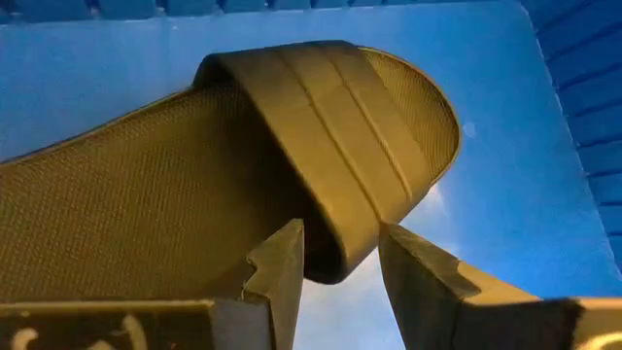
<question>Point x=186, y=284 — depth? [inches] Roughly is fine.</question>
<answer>5 inches</answer>
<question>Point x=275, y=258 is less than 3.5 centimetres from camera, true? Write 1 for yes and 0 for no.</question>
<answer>0</answer>
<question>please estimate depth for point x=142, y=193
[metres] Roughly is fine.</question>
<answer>0.13 metres</answer>
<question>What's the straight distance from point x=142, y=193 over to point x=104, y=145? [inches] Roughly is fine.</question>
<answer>1 inch</answer>
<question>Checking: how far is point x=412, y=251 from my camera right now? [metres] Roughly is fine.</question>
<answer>0.08 metres</answer>
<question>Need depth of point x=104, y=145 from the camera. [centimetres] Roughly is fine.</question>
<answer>13 centimetres</answer>
